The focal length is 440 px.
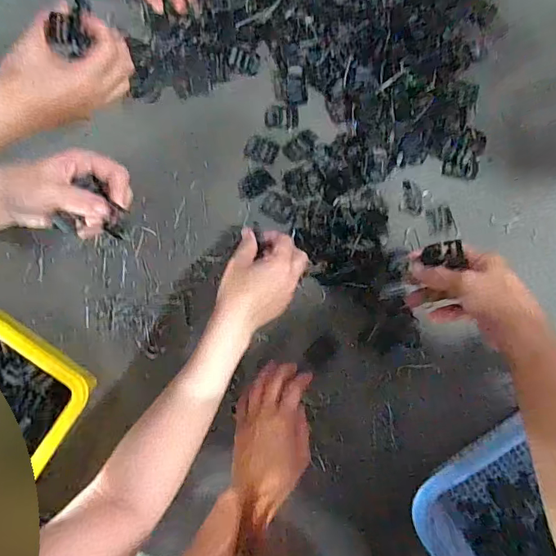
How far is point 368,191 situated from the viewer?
1.694ft

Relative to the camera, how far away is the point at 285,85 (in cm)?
53.6

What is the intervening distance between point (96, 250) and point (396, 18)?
1.476 ft

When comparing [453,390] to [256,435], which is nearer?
[256,435]

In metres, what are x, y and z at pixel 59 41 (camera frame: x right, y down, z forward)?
(-0.198, -0.214, 0.397)

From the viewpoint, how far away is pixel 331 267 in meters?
0.52

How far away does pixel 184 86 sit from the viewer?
1.771 ft

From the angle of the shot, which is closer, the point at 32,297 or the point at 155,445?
the point at 155,445

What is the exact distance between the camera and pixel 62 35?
39.8cm

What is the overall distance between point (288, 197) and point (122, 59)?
0.731 ft

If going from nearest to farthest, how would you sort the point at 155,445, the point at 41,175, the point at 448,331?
the point at 41,175
the point at 155,445
the point at 448,331

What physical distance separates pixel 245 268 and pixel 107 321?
0.652 ft

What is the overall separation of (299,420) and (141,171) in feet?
1.13

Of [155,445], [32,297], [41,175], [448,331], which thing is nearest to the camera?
[41,175]

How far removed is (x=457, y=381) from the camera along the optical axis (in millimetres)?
491

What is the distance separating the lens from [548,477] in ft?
1.00

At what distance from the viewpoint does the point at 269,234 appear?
0.48 meters

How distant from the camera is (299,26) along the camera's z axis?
53.2cm

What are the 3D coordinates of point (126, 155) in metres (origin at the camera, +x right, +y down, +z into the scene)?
(-0.183, -0.149, 0.530)

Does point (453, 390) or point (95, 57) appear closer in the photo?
point (95, 57)

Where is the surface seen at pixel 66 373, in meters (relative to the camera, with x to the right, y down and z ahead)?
(-0.208, 0.094, 0.432)

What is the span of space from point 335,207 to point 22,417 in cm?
41.6

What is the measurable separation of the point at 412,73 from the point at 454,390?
0.37m
